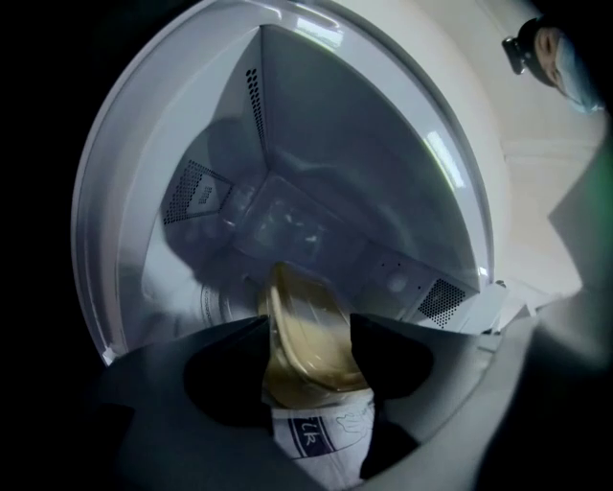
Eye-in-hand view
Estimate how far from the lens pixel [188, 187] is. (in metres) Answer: Estimated at 0.096 metres.
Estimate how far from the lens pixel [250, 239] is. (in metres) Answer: Estimated at 0.292 metres.
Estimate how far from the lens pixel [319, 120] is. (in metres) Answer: Estimated at 0.068 metres.
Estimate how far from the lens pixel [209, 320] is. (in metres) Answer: Estimated at 0.105 metres.
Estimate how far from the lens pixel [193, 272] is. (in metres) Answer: Estimated at 0.134 metres.
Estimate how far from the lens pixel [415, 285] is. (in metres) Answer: Estimated at 0.196 metres.
